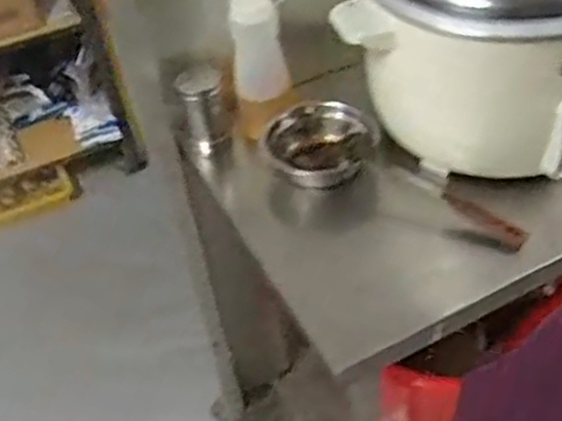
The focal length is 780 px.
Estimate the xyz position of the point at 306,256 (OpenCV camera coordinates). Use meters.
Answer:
(0.034, 0.059, 1.006)

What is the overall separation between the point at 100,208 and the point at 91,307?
28.6 centimetres

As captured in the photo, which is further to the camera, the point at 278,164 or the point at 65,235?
the point at 65,235

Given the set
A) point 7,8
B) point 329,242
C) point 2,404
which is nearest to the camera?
point 329,242

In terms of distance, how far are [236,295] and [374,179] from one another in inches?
19.37

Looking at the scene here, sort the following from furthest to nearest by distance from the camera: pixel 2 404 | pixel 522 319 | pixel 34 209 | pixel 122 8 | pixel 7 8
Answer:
1. pixel 34 209
2. pixel 2 404
3. pixel 7 8
4. pixel 122 8
5. pixel 522 319

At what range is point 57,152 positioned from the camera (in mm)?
2119

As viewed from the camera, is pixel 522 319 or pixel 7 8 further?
pixel 7 8

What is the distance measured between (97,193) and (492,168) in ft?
5.019

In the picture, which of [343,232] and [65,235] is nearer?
[343,232]

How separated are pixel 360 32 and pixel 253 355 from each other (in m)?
0.776

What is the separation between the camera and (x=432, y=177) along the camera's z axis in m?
1.029

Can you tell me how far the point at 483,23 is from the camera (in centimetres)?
83.8

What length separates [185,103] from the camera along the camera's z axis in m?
1.075

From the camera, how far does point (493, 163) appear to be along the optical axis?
0.993 metres

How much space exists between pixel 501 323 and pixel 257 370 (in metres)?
0.711

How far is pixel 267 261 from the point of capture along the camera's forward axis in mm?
1012

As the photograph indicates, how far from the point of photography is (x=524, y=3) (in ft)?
2.682

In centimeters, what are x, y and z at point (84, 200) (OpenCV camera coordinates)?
(-56.6, -2.9, 229.0)

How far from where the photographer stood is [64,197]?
2.257 metres

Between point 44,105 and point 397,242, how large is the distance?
4.804ft

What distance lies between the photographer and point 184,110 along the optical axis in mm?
1091

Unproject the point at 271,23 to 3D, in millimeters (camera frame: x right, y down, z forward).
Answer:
(-12, -244, 1013)
